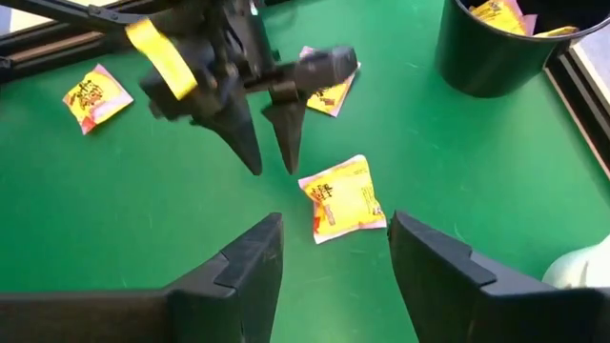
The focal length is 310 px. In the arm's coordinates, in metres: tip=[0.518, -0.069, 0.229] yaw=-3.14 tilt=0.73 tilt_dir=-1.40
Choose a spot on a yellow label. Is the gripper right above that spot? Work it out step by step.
Yellow label: at (153, 44)
Spot straight below the gripper: (352, 265)
Gap right in the image ≈ -0.097 m
Gap up in the image ≈ 0.100 m
Image right, in the arm's axes = (cos(yaw), sin(yaw)) = (cos(-3.14), sin(-3.14)) = (-1.000, -0.002)
Image up, in the arm's axes = (-sin(yaw), cos(yaw)) = (0.002, -1.000)
Move = gap right * image right + gap up * image up = -0.097 * (-1.000, -0.002) + 0.100 * (0.002, -1.000) = (0.097, -0.100) m
Goal = tip + move = (0.518, -0.069) + (0.097, -0.100) = (0.615, -0.169) m
Distance to move = sqrt(0.097^2 + (-0.100)^2) = 0.139 m
Lined up (within 0.02 m)? 0.139 >= 0.02, so no
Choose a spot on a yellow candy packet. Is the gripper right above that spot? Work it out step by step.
Yellow candy packet: at (348, 212)
Spot straight below the gripper: (352, 265)
Gap right in the image ≈ -0.002 m
Gap up in the image ≈ 0.054 m
Image right, in the arm's axes = (cos(yaw), sin(yaw)) = (cos(-3.14), sin(-3.14)) = (-1.000, -0.002)
Image up, in the arm's axes = (-sin(yaw), cos(yaw)) = (0.002, -1.000)
Move = gap right * image right + gap up * image up = -0.002 * (-1.000, -0.002) + 0.054 * (0.002, -1.000) = (0.002, -0.054) m
Goal = tip + move = (0.518, -0.069) + (0.002, -0.054) = (0.520, -0.123) m
Distance to move = sqrt(0.002^2 + (-0.054)^2) = 0.054 m
Lined up (within 0.02 m)? 0.054 >= 0.02, so no
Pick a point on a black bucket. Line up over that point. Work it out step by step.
Black bucket: at (490, 60)
Spot straight below the gripper: (352, 265)
Gap right in the image ≈ 0.138 m
Gap up in the image ≈ 0.180 m
Image right, in the arm's axes = (cos(yaw), sin(yaw)) = (cos(-3.14), sin(-3.14)) = (-1.000, -0.002)
Image up, in the arm's axes = (-sin(yaw), cos(yaw)) = (0.002, -1.000)
Move = gap right * image right + gap up * image up = 0.138 * (-1.000, -0.002) + 0.180 * (0.002, -1.000) = (-0.138, -0.180) m
Goal = tip + move = (0.518, -0.069) + (-0.138, -0.180) = (0.380, -0.249) m
Distance to move = sqrt((-0.138)^2 + (-0.180)^2) = 0.227 m
Lined up before moving (within 0.02 m)? 0.227 >= 0.02, so no
